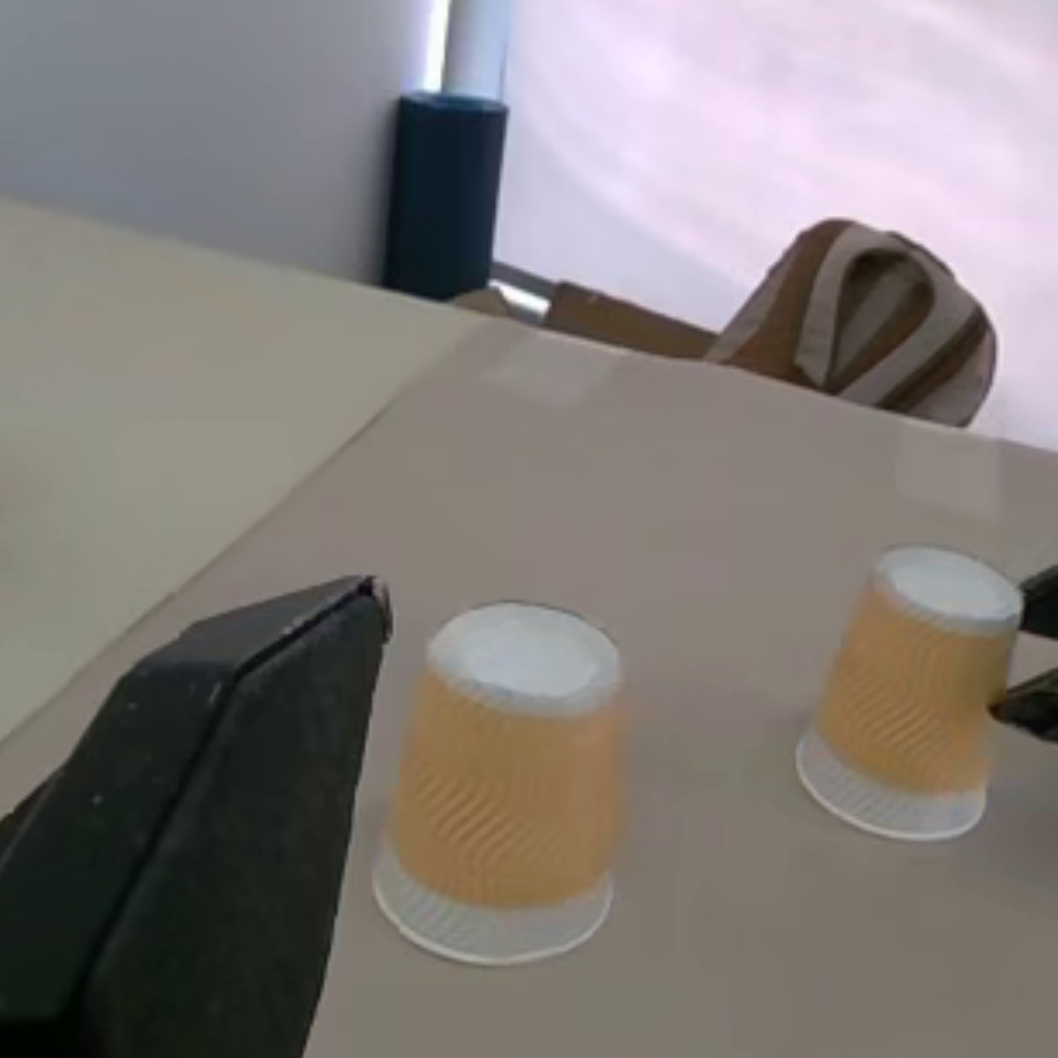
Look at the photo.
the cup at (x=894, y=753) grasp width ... 53 mm.
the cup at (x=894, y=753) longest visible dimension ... 101 mm.
